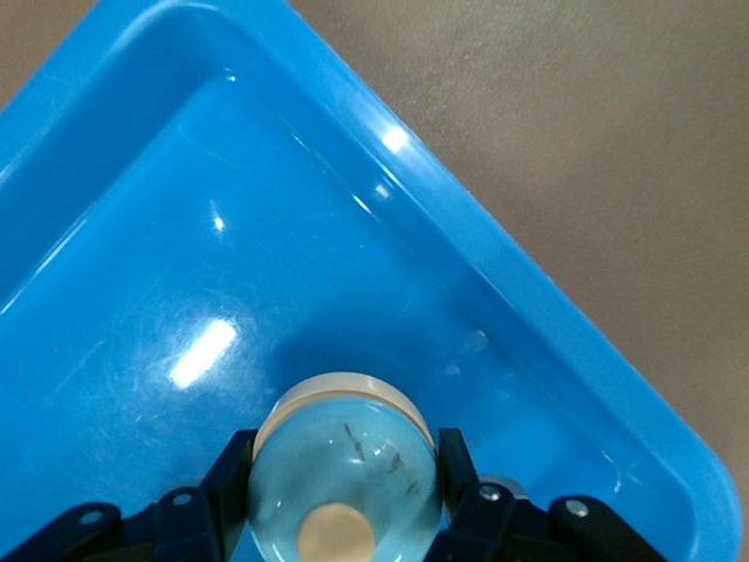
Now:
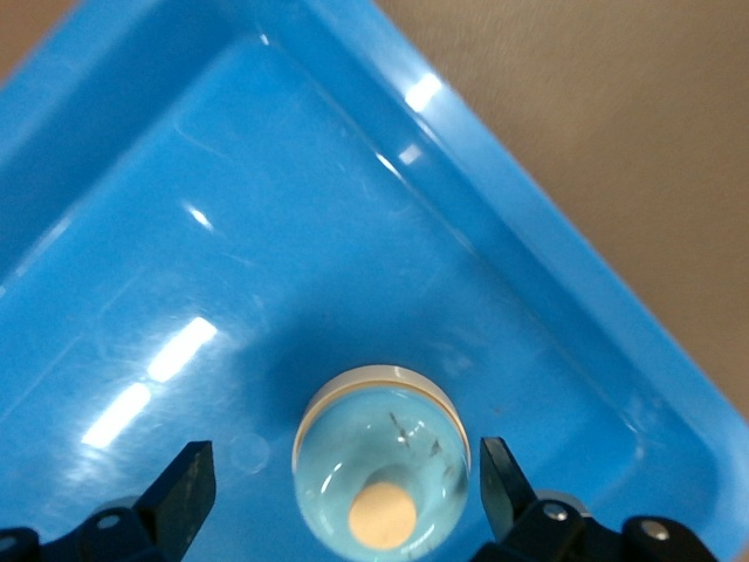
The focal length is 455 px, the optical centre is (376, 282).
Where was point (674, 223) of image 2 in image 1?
[651, 249]
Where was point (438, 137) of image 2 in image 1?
[400, 181]
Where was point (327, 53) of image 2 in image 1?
[291, 96]
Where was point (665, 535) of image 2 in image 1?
on the gripper
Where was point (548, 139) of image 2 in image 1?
[519, 169]
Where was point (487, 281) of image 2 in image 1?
[460, 312]
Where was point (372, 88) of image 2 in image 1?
[334, 130]
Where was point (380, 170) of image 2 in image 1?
[351, 204]
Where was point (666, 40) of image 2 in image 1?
[637, 67]
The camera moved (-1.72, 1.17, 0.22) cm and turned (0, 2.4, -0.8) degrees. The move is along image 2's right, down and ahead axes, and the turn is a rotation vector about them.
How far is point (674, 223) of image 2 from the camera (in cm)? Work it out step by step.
Same point in image 1: (651, 249)
Lens distortion: small
Corrected for the turn = (651, 249) rotated by (0, -2.4, 0.8) degrees = (626, 253)
Shift in x = 626 - 674 = -48 px
Pixels from centre = 626 - 376 = 250 px
Depth = (focal length · move right - pixels from centre · move ahead) / shift = (455 · (-1.72) - 250 · 0.22) / (-48) = (-782.6 - 55) / (-48) = -837.6 / (-48) = 17.4 cm
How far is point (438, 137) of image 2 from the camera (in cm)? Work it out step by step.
Same point in image 1: (400, 181)
Lens distortion: small
Corrected for the turn = (400, 181) rotated by (0, -2.4, 0.8) degrees = (382, 181)
Shift in x = 382 - 438 = -56 px
Pixels from centre = 382 - 376 = 6 px
Depth = (focal length · move right - pixels from centre · move ahead) / shift = (455 · (-1.72) - 6 · 0.22) / (-56) = (-782.6 - 1.32) / (-56) = -783.92 / (-56) = 14.0 cm
